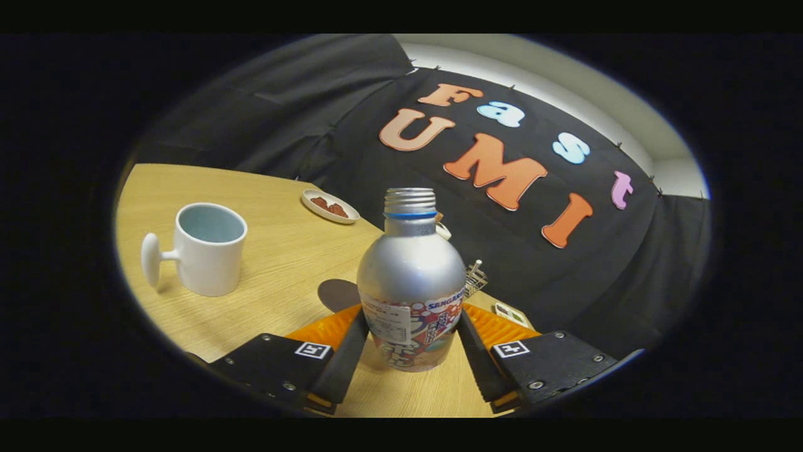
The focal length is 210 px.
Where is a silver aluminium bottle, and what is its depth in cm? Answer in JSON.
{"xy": [411, 277], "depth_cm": 9.5}
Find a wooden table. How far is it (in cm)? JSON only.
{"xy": [281, 250], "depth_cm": 30.7}
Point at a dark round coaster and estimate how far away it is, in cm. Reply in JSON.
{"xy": [338, 294], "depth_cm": 30.5}
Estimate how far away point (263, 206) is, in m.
0.379
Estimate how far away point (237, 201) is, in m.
0.314
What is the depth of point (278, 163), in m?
0.762
